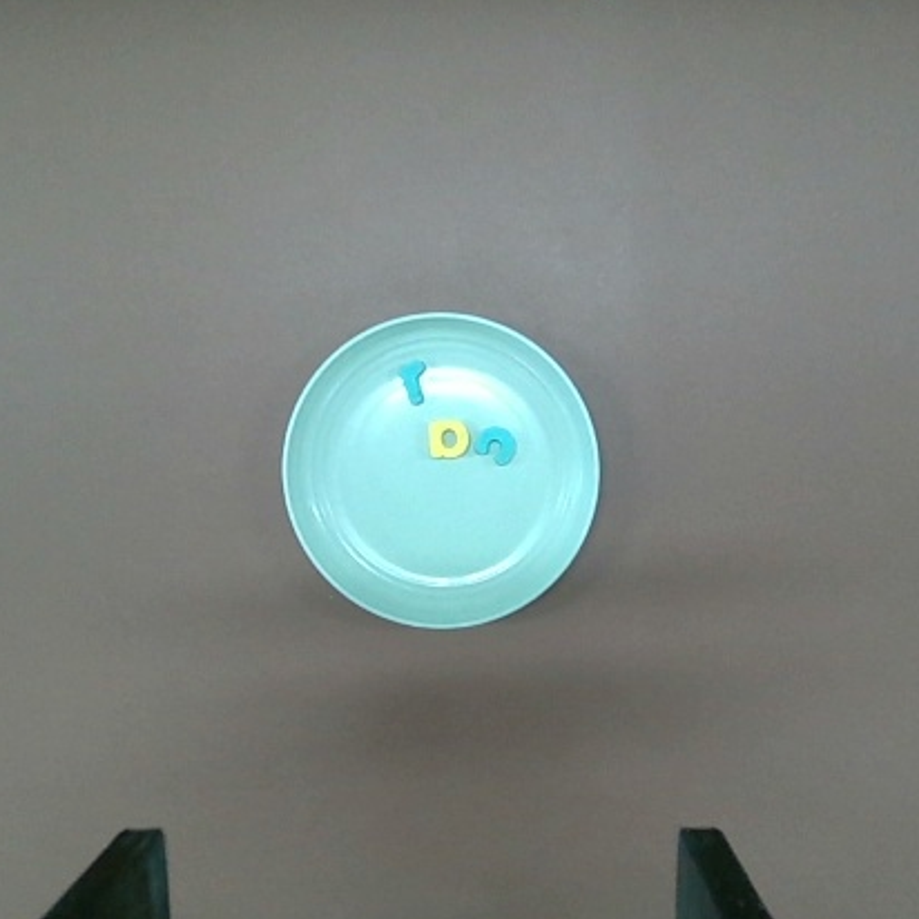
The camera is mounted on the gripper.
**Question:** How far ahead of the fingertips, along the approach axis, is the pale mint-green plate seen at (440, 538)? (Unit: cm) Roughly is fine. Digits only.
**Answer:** 40

